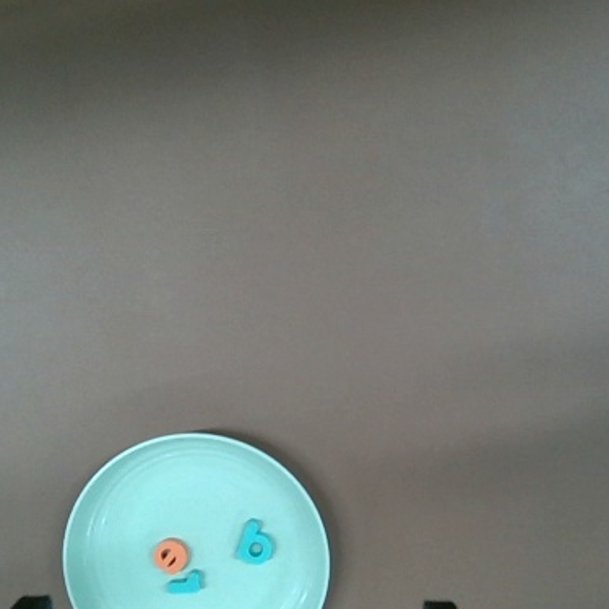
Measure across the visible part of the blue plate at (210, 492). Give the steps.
True size ≈ 19.8 cm
Edge pixels: (64, 561), (328, 561)
Apparent size = 328 − 64 = 264 px
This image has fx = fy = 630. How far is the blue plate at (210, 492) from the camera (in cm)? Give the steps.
Depth = focal length × true size / apparent size = 630 × 19.8 / 264 = 47.2 cm
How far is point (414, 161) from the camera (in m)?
0.451
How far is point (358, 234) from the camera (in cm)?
45.8
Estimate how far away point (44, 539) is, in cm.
49.4
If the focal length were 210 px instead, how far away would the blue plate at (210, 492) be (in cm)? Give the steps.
Depth = focal length × true size / apparent size = 210 × 19.8 / 264 = 15.8 cm
